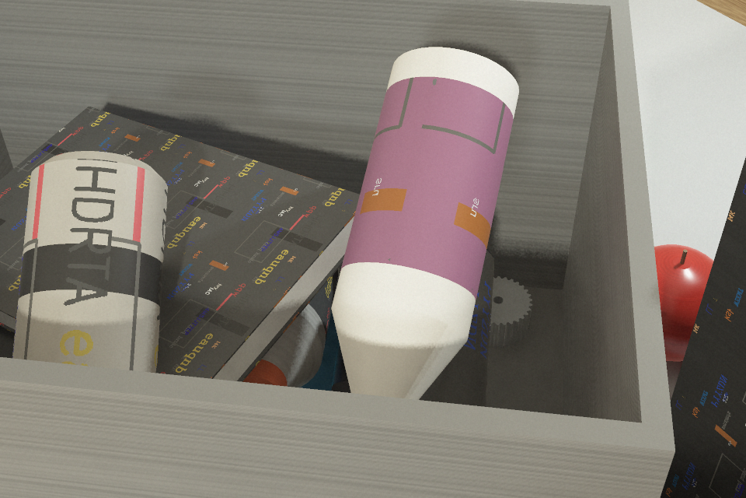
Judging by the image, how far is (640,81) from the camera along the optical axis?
0.87 m

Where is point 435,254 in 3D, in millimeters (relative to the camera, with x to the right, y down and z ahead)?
(26, 2, 403)

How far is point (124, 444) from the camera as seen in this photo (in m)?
0.36

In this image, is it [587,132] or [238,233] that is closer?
[238,233]

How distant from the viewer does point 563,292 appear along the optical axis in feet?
2.18

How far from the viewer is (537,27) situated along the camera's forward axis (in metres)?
0.54

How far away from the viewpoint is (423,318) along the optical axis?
1.301ft

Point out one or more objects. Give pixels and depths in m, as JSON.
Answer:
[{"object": "jar", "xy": [92, 263], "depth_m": 0.407}]

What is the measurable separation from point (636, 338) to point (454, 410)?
0.244 feet

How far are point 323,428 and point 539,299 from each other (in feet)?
1.18

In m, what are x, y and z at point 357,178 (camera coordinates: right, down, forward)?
(-0.010, -0.046, 0.633)

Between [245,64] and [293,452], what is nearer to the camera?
[293,452]

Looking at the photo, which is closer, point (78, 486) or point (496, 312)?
point (78, 486)

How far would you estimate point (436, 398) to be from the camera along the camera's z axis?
0.44 meters

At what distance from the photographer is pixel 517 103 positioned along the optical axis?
1.895ft

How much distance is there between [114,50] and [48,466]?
0.981 ft

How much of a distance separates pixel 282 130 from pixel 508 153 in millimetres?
142

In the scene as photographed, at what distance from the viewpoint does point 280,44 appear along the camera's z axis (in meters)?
0.57
